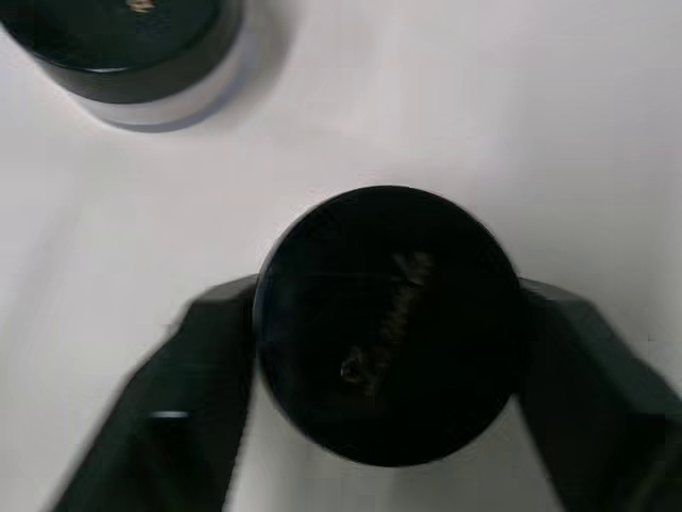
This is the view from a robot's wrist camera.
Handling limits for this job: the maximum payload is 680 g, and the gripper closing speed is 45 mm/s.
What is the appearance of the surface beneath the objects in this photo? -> The surface is plain, smooth and whitish.
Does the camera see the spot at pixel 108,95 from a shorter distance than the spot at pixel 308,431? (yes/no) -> no
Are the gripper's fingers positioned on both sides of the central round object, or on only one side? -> On both sides
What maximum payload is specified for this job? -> The maximum payload specified for this job is 680 g.
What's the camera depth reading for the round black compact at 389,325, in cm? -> 7.3 cm
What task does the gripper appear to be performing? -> Grasping a round black object
